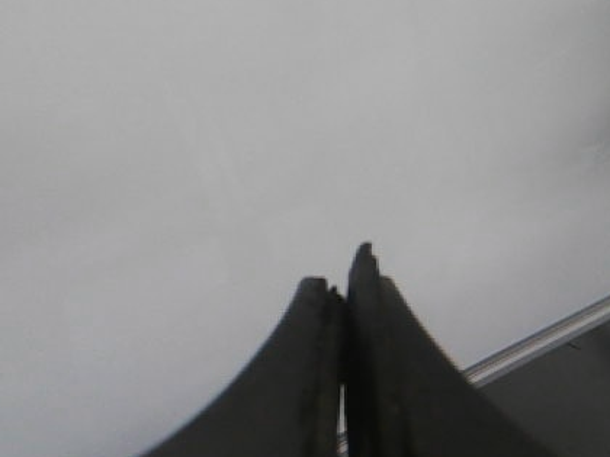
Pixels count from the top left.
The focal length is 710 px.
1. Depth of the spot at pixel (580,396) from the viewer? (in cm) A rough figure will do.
114 cm
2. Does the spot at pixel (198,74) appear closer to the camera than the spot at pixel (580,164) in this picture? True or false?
True
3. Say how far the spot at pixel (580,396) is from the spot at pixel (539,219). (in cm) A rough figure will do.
84 cm
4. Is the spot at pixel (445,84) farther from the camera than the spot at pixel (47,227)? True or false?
True
